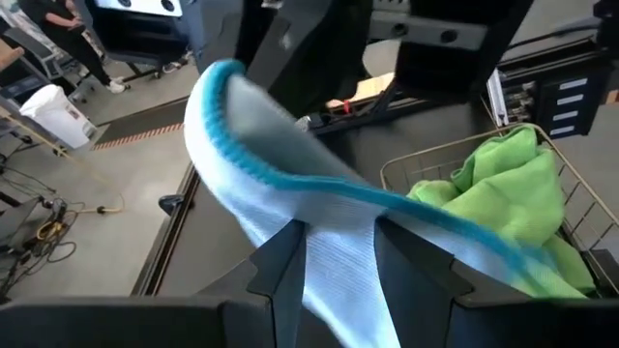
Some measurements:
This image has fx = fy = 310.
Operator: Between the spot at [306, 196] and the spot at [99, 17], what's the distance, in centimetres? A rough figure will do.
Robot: Approximately 14 cm.
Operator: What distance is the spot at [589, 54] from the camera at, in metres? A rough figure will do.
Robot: About 0.61 m.
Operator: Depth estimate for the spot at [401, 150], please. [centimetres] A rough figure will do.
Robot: I'd say 65 cm.
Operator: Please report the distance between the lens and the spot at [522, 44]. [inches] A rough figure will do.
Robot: 28 in, roughly.
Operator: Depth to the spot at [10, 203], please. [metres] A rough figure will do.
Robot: Roughly 2.90 m.
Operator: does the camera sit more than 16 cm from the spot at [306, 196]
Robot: No
